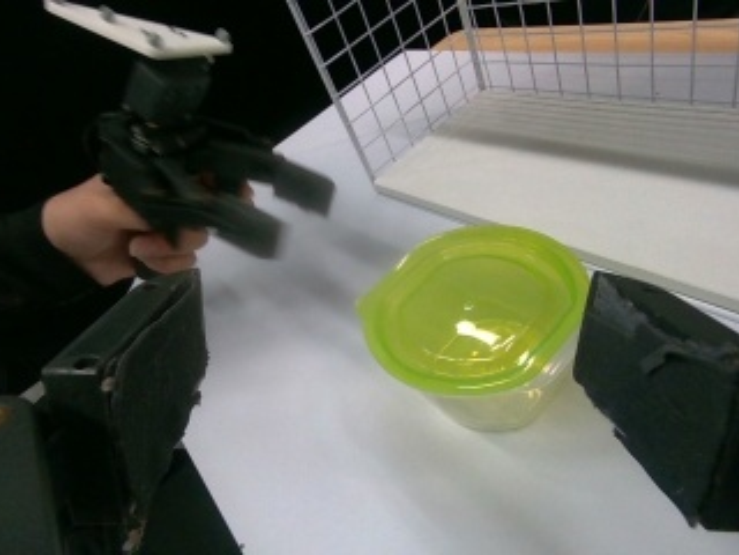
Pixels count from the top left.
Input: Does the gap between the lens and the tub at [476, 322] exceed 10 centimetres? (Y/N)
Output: Y
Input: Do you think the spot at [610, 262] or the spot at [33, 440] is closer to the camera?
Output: the spot at [33, 440]
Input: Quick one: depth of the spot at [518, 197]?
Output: 36.0 centimetres
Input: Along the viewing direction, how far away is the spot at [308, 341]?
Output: 35.5 centimetres
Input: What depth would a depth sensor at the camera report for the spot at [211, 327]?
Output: 41.0 centimetres
